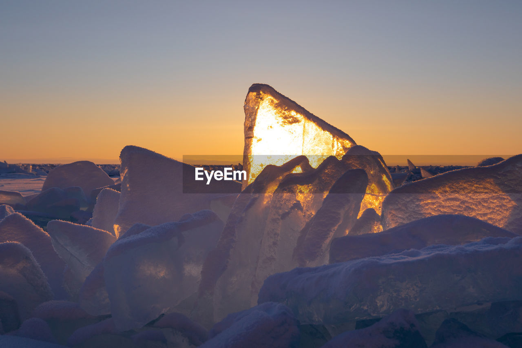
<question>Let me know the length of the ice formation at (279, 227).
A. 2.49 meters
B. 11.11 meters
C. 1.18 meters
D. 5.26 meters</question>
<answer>C.</answer>
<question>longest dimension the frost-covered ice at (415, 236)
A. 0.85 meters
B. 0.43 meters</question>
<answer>A.</answer>
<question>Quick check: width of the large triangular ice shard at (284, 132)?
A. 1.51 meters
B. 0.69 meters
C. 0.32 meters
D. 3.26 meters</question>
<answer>B.</answer>
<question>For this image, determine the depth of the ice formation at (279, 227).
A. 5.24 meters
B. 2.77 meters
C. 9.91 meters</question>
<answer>B.</answer>
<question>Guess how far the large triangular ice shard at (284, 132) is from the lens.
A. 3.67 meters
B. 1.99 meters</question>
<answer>A.</answer>
